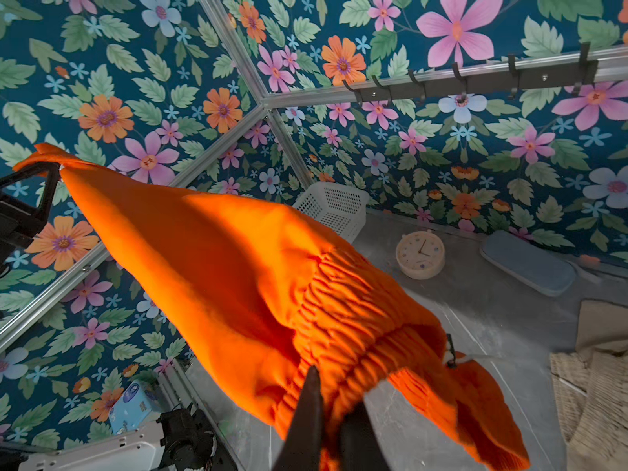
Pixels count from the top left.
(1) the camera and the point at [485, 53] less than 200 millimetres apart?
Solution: No.
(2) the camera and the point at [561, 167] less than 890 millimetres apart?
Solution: Yes.
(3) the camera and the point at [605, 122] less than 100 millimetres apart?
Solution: No.
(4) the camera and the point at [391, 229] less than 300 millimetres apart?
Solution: No.
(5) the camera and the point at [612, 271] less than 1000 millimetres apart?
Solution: Yes.
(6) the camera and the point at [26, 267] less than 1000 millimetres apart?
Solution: Yes.
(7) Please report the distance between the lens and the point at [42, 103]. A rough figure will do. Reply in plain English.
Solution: Estimated at 565 millimetres.
